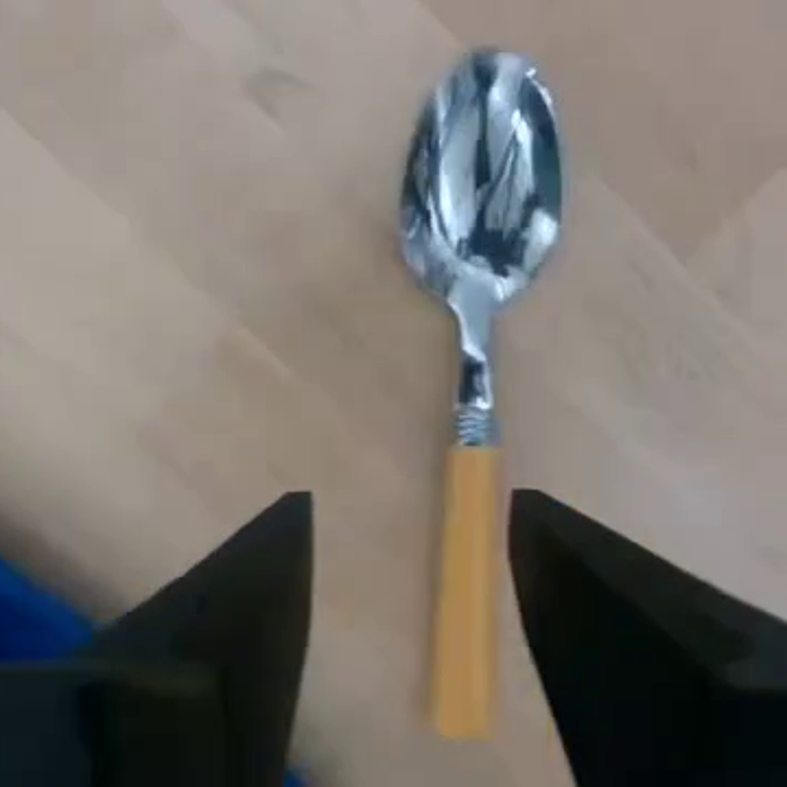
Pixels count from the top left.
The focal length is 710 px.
(1) side-to-side offset of the spoon at (479, 329) from fingertips
Solution: 2.6 centimeters right.
(2) What's the gripper-frame vertical offset between the gripper's line and the spoon at (479, 329)?
Solution: 0.7 centimeters up.
(3) If I'm looking through this camera, how far away is the spoon at (479, 329)?
Solution: 18.7 centimeters.
